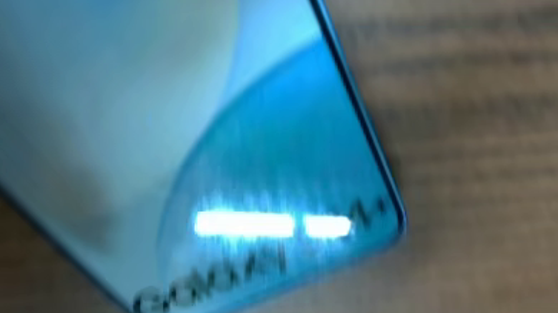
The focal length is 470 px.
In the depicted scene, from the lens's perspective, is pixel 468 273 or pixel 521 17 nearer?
pixel 521 17

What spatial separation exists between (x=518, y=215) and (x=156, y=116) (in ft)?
0.346

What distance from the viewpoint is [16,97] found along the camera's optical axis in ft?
0.308

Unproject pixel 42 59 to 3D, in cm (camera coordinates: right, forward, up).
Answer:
(-4.2, 9.0, 1.7)

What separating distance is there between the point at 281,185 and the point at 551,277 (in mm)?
107

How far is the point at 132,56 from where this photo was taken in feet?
0.299

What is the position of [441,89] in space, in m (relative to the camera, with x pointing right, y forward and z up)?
(0.039, 0.110, 0.016)

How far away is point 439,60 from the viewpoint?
0.350ft

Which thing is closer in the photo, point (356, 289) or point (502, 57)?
point (502, 57)

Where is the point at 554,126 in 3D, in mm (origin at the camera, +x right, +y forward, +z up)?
(74, 118, 8)

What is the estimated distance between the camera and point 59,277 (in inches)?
4.98

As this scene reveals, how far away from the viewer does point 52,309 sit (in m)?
0.131

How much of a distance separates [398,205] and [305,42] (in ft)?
0.165

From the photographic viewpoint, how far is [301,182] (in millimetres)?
108

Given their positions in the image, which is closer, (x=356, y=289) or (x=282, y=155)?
(x=282, y=155)

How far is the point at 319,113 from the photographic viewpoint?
10.0cm

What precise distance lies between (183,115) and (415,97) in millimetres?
54

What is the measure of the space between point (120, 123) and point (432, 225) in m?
0.087

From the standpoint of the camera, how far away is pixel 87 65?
0.091 m

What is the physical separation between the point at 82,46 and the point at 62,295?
0.073 m

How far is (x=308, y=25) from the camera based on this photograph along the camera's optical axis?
0.302 ft
